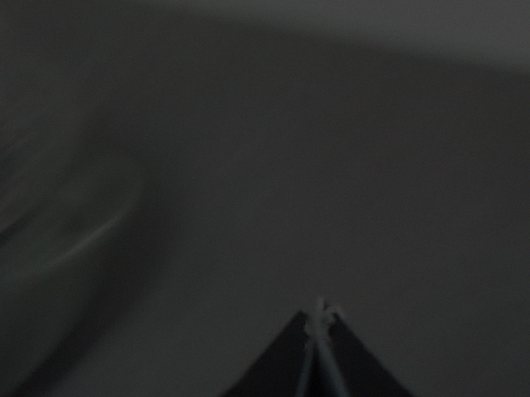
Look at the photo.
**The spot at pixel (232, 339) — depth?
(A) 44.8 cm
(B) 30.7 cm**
(A)

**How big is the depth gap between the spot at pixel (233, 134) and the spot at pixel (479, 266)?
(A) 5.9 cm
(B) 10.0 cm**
(B)

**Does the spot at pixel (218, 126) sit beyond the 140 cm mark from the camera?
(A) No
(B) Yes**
(A)

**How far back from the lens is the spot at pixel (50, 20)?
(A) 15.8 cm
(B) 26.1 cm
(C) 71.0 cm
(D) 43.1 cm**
(C)

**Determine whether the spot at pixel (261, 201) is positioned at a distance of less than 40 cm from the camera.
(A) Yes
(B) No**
(B)

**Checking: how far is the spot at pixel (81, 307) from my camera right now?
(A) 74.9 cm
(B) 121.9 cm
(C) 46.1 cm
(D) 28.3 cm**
(C)

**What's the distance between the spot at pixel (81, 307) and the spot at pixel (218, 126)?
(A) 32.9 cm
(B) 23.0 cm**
(B)

